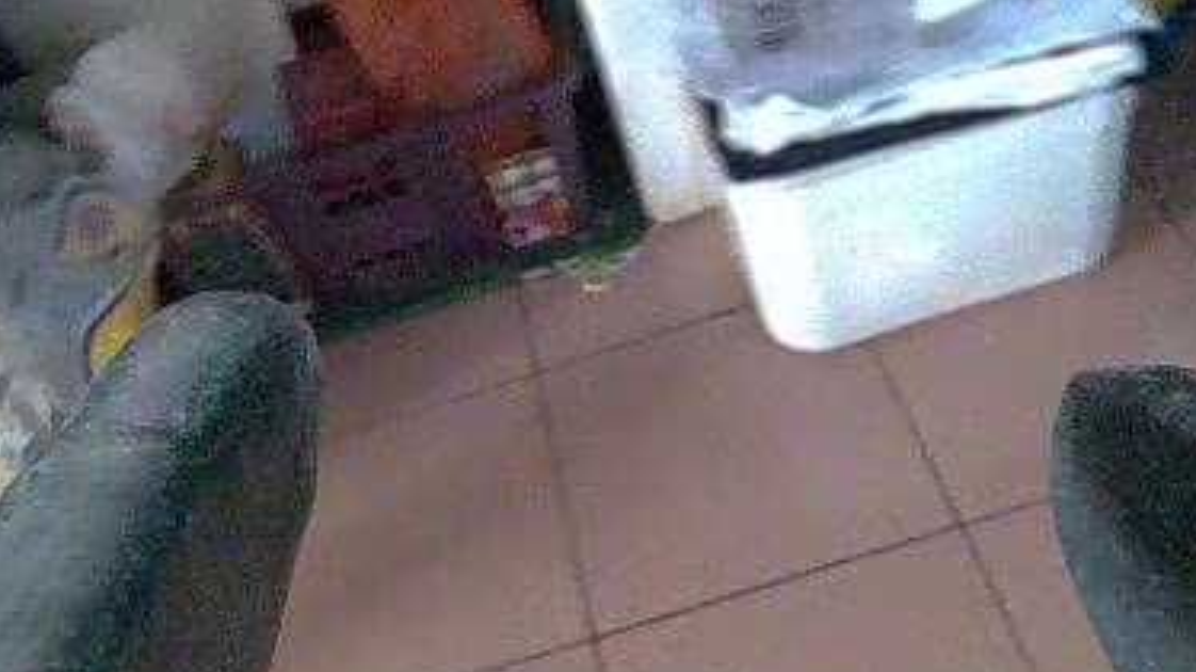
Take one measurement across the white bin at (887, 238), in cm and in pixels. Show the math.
True size ≈ 30.4 cm
Edges: (746, 273), (1122, 182)
Size in the image = √((1122 − 746)² + (273 − 182)²) = 387 px
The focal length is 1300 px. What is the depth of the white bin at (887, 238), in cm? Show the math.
Depth = focal length × true size / size in the image = 1300 × 30.4 / 387 = 102.1 cm
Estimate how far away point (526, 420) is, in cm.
112.8
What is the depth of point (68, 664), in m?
0.061
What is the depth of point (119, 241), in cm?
109.3
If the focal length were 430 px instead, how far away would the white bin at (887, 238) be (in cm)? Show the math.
Depth = focal length × true size / size in the image = 430 × 30.4 / 387 = 33.8 cm
